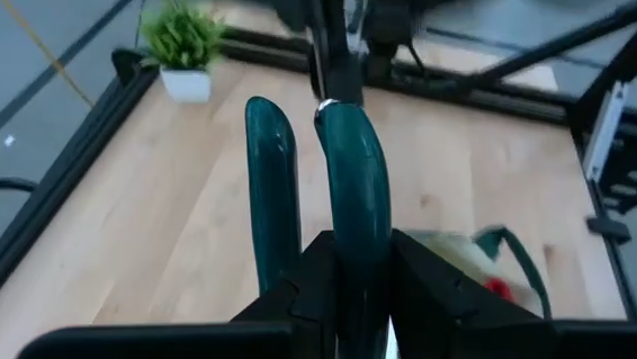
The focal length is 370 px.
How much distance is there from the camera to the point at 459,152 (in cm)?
57.7

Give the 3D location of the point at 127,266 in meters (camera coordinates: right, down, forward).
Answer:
(-0.222, 0.101, 0.423)

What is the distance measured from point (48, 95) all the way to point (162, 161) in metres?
1.702

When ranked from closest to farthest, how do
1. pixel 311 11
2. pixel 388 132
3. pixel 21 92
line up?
pixel 311 11 → pixel 388 132 → pixel 21 92

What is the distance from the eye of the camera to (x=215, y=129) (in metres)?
0.559

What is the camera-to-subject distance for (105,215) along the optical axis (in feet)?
1.504

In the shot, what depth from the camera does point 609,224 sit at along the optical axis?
511 millimetres

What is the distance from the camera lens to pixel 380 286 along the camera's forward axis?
0.090 meters

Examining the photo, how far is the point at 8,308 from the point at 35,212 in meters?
0.111

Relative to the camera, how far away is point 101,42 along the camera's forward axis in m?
2.034

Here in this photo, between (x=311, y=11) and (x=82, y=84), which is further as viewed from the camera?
(x=82, y=84)

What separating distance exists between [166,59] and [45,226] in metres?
0.264

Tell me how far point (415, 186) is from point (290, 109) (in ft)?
0.772

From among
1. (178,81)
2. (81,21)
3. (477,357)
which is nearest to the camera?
(477,357)

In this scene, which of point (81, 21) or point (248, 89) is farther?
point (81, 21)

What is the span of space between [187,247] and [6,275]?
19.0cm

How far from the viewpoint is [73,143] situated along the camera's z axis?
51.5cm

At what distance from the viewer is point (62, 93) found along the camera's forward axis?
70.02 inches

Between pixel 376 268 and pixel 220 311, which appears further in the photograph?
pixel 220 311

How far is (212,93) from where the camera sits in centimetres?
60.6

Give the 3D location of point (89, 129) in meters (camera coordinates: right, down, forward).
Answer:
(-0.332, -0.072, 0.528)

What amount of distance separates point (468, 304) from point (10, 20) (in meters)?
2.842

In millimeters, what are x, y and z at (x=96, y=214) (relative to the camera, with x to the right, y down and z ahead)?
(-280, 44, 458)
